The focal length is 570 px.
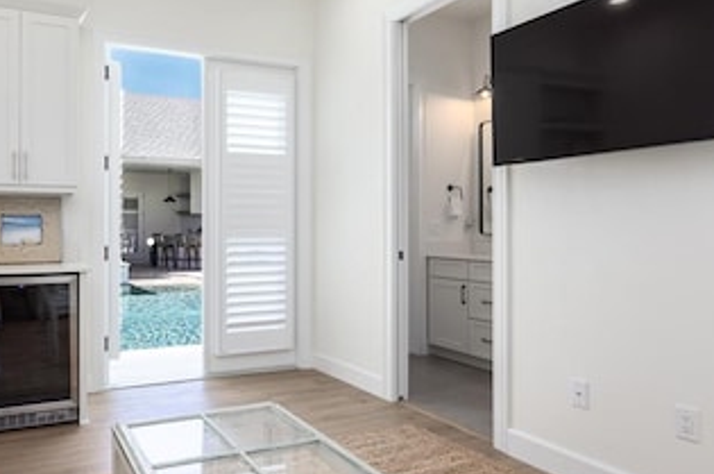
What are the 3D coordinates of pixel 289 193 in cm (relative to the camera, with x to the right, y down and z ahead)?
(-55, -33, 428)

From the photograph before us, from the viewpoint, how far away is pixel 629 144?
231cm

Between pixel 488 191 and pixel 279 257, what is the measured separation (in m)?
1.96

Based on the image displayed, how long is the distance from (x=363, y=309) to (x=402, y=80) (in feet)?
4.89

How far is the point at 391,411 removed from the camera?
3.43m

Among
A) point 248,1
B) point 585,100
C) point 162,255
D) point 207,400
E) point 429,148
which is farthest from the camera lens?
point 162,255

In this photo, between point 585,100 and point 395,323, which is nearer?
point 585,100

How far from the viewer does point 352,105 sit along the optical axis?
396 centimetres

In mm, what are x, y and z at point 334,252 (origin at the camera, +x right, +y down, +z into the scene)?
(-204, 112, 4153)

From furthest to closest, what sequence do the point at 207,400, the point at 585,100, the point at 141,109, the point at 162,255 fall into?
1. the point at 162,255
2. the point at 141,109
3. the point at 207,400
4. the point at 585,100

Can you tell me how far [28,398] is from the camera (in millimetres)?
2794

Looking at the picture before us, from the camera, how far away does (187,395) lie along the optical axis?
3.49 m

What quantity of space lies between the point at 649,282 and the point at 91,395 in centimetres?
301

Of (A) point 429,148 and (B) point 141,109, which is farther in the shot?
(B) point 141,109

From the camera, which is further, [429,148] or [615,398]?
[429,148]

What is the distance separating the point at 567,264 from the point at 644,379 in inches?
20.6

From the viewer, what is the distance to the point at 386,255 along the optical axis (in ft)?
12.1

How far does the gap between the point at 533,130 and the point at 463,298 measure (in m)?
2.22

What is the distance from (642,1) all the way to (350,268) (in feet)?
7.53

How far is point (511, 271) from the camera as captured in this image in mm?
2923

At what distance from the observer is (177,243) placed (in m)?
12.2

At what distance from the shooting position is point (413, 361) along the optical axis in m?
4.81

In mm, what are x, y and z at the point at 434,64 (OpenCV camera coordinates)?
(591, -1464, 5022)
